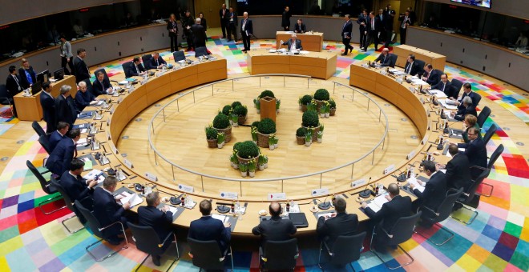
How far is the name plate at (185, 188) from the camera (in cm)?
813.3
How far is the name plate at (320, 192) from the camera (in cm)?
798.4
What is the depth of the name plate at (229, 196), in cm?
790.6
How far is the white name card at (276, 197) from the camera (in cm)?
787.1
